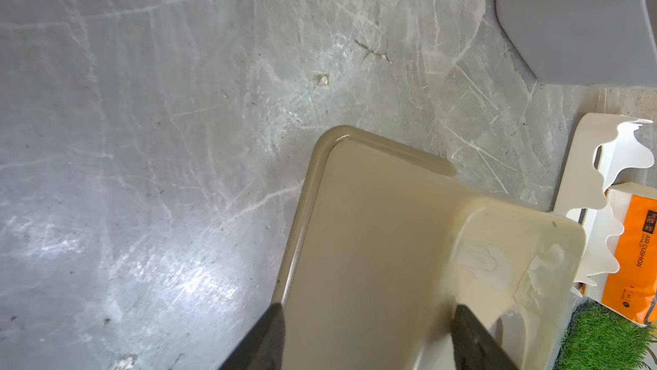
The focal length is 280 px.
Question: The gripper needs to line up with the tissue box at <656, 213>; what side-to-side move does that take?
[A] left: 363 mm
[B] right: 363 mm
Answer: [B] right: 363 mm

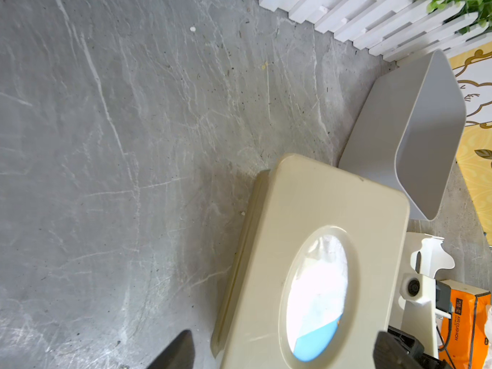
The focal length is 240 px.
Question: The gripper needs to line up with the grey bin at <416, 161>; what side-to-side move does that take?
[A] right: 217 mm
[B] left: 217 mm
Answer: [A] right: 217 mm

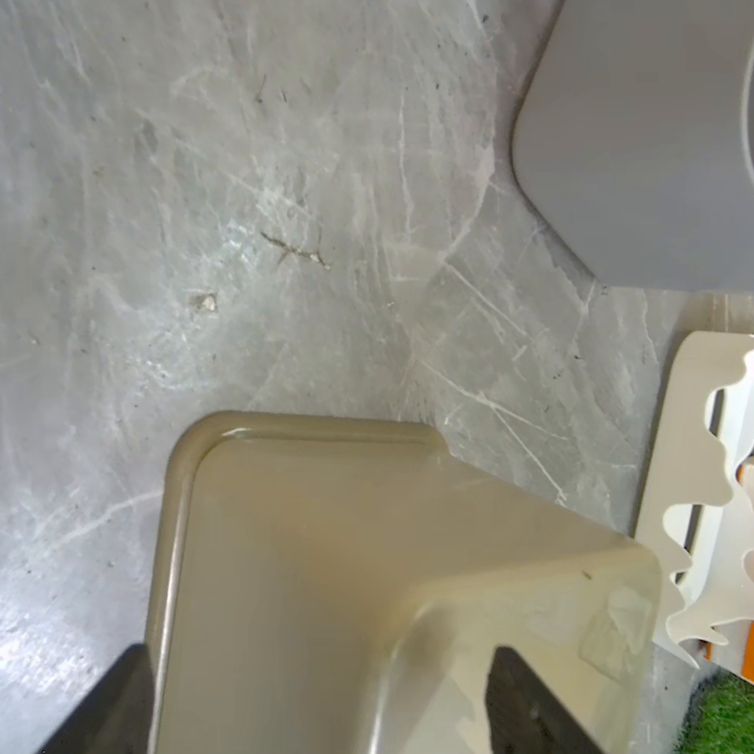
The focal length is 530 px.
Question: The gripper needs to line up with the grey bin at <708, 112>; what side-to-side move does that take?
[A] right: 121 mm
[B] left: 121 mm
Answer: [A] right: 121 mm

